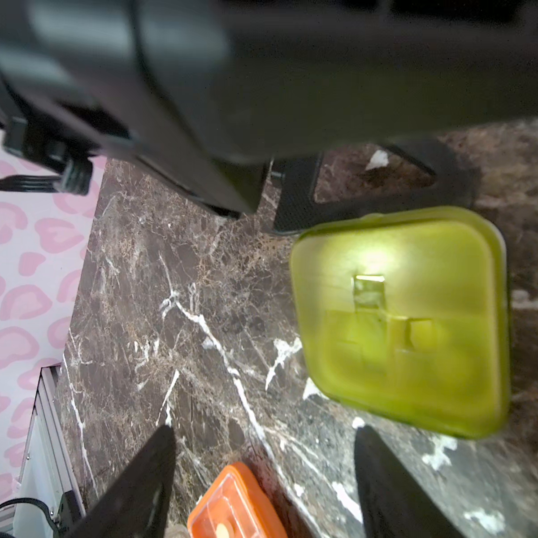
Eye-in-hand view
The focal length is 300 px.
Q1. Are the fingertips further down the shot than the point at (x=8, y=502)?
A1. No

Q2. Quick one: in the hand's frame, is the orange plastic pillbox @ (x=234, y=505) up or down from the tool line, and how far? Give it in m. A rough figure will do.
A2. Down: 0.10 meters

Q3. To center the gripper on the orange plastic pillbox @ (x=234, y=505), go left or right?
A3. Left

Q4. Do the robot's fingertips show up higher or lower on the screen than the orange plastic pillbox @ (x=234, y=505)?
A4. Higher

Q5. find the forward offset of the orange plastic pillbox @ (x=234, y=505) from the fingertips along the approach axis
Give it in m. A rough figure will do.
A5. About 0.03 meters

